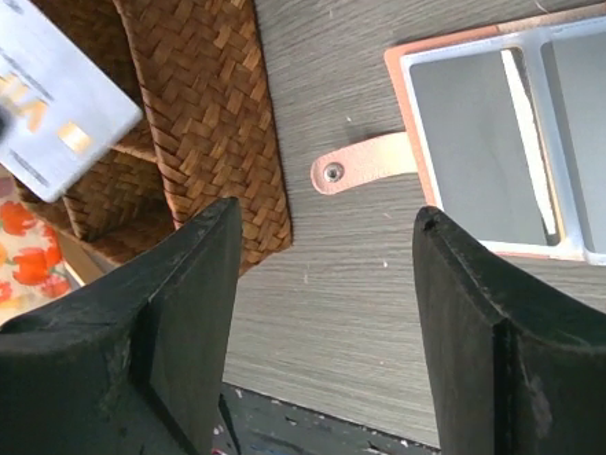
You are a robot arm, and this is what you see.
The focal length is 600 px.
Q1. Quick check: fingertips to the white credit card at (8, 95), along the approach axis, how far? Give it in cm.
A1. roughly 7.4 centimeters

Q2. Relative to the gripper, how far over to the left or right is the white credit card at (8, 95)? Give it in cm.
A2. left by 12.0 centimeters

